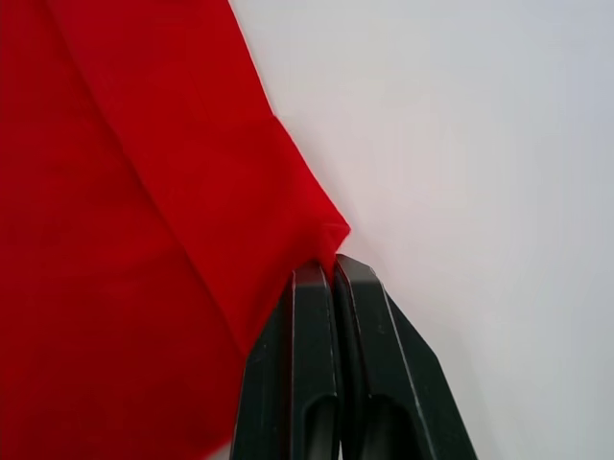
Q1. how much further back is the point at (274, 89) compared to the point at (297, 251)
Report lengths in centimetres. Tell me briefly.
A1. Just about 3.2 cm.

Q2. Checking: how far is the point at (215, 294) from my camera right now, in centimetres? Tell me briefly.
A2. Approximately 10.1 cm.

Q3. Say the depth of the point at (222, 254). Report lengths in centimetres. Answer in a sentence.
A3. The depth is 10.4 cm.

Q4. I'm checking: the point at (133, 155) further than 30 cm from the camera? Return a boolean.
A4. False

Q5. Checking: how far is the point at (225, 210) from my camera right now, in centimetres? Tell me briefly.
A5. Around 10.8 cm.

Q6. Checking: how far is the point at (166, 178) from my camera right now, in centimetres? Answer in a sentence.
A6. I'd say 11.1 cm.

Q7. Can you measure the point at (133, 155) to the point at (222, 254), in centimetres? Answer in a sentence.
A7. That's roughly 4.3 cm.

